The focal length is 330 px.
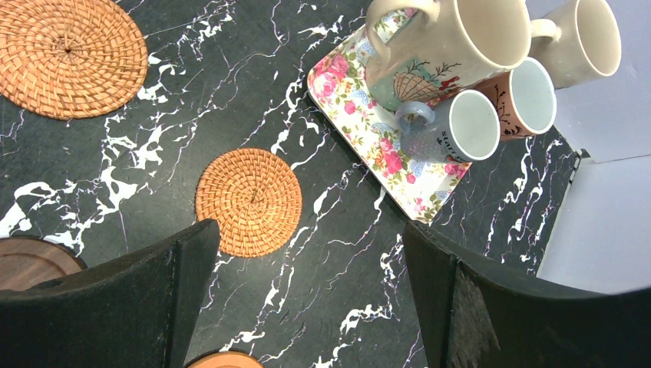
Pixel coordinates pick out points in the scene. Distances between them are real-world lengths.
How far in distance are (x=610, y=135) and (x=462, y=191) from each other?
31.9cm

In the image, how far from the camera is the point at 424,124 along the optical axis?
32.9 centimetres

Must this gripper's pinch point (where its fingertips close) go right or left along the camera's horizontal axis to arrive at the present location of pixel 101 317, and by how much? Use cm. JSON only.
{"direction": "left", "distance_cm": 4.1}

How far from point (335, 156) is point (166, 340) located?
0.268m

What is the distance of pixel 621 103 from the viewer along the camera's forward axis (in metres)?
0.491

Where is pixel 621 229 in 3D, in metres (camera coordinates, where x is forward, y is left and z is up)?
(0.488, -0.438, -0.063)

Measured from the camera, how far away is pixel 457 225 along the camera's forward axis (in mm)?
422

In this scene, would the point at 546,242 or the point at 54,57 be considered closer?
the point at 54,57

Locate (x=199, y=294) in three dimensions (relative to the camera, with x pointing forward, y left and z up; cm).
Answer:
(12.9, 4.9, -4.2)

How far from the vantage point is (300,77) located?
0.341 meters

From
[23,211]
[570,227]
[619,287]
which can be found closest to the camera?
[23,211]

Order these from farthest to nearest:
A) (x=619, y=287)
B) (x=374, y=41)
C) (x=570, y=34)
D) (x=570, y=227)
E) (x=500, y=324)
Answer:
(x=570, y=227) → (x=619, y=287) → (x=570, y=34) → (x=374, y=41) → (x=500, y=324)

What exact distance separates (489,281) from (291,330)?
268 mm

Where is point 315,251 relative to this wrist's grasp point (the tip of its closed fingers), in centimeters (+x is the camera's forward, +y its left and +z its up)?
(18.0, 0.3, -4.6)

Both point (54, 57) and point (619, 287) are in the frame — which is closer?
point (54, 57)

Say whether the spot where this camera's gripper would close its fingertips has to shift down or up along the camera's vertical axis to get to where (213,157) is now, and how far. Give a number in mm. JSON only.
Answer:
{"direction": "up", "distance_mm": 44}

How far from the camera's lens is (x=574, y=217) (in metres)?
0.552

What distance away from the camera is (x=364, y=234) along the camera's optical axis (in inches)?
14.06

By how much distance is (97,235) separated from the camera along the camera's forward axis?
0.249 metres

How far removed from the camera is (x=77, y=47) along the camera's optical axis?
25.1cm

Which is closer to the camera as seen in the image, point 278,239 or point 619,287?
point 278,239

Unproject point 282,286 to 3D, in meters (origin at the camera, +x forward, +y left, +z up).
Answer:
(0.311, 0.040, -0.093)

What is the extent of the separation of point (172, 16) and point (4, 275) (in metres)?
0.234

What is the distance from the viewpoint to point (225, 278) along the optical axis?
0.288m

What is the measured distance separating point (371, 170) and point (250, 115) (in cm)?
13.4

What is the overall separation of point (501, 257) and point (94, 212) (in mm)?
471

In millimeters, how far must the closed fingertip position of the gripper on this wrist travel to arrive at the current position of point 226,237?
162
